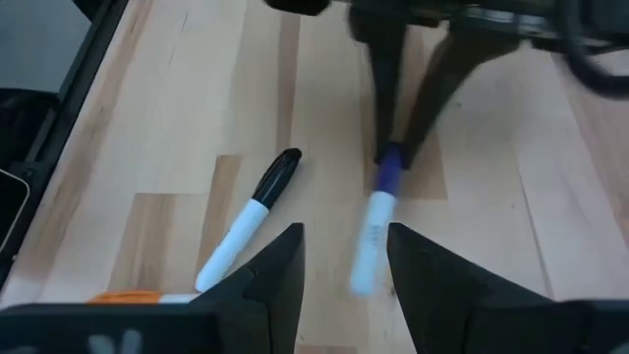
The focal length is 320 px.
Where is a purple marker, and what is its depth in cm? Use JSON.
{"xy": [383, 200], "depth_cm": 17.2}
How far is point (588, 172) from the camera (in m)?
0.18
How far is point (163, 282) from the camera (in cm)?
16.0
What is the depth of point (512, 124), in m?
0.20
